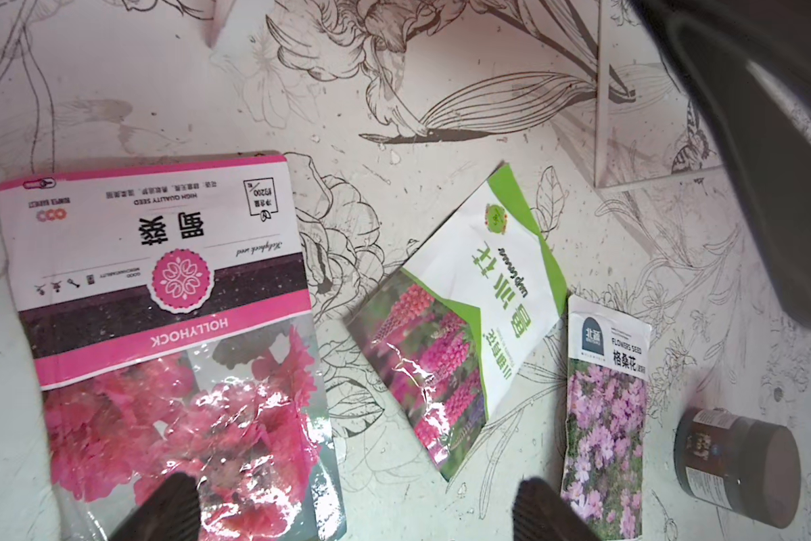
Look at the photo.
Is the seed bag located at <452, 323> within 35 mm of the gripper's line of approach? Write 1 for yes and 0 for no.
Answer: 0
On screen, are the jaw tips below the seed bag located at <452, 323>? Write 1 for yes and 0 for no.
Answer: 1
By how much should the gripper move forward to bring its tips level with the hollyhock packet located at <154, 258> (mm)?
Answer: about 96 mm
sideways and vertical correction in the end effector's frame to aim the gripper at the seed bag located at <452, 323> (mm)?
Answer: right 52 mm and down 66 mm
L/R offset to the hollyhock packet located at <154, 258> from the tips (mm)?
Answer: left 81 mm
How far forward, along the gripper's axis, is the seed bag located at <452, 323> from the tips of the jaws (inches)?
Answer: about 5.9 in
